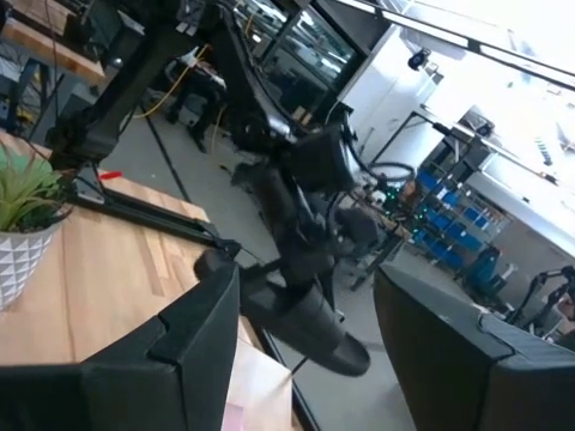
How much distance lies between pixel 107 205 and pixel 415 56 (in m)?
5.18

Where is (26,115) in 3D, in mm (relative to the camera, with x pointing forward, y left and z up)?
(2242, 1533, 589)

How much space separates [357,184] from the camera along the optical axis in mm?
440

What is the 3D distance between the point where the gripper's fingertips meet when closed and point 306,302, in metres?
0.38

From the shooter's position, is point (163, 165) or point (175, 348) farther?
point (163, 165)

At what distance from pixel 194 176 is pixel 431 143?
3063 millimetres

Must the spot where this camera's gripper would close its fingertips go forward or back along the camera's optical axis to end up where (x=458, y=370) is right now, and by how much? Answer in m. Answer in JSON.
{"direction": "back", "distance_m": 0.040}

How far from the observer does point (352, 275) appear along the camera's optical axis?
430.3 cm

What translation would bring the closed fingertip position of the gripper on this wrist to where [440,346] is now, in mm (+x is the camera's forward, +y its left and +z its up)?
(-35, -21, -7)

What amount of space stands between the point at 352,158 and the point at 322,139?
1.72 inches

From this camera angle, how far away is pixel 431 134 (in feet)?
16.70

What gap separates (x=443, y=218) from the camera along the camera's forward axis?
16.619ft

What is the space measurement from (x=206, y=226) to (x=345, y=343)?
1.884 feet

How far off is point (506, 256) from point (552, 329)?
6.300ft

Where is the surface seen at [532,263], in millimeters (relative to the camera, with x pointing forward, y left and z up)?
(4850, -3014, -596)

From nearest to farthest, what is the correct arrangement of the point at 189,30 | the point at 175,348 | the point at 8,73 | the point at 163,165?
the point at 175,348
the point at 189,30
the point at 8,73
the point at 163,165

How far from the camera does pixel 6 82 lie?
238.7cm

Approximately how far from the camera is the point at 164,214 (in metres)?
0.89

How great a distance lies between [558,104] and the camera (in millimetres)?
4359

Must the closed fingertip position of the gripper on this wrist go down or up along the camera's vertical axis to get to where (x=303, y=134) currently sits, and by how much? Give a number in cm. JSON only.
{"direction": "up", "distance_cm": 11.6}

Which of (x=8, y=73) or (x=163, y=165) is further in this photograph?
(x=163, y=165)

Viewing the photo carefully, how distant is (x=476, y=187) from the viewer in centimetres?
501.9

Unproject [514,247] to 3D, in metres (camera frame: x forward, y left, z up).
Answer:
(4.864, -2.801, -0.391)

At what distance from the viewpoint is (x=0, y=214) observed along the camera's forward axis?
38.4 centimetres

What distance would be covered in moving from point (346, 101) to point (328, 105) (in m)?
0.24

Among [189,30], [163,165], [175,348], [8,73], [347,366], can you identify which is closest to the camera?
[175,348]

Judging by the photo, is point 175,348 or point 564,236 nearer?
point 175,348
